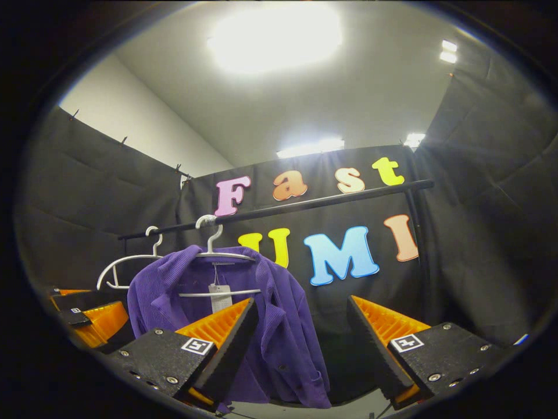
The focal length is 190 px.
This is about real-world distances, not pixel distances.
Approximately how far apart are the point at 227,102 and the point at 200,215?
1.807 metres

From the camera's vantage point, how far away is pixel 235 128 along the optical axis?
2.565 meters

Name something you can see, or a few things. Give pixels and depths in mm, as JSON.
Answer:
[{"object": "pale tag", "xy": [217, 295], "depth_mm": 335}]

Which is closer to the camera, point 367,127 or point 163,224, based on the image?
point 163,224

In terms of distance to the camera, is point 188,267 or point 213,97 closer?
point 188,267

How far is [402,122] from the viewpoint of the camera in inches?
87.03

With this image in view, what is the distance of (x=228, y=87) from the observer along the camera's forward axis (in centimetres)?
175.3

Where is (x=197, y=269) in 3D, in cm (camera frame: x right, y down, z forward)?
(-17.5, 13.9, 34.8)

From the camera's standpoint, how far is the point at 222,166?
10.515 feet

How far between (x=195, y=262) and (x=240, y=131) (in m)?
2.756

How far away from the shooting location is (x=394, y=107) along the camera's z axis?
195.2cm

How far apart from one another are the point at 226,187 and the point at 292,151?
6.850 feet

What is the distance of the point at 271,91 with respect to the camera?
1.888 meters

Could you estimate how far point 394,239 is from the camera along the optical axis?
79.8cm

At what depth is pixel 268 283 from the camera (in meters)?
0.317

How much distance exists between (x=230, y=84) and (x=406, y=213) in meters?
2.322

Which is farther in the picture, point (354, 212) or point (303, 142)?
point (303, 142)

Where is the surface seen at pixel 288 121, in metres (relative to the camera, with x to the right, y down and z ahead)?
(0.098, -1.468, 2.486)
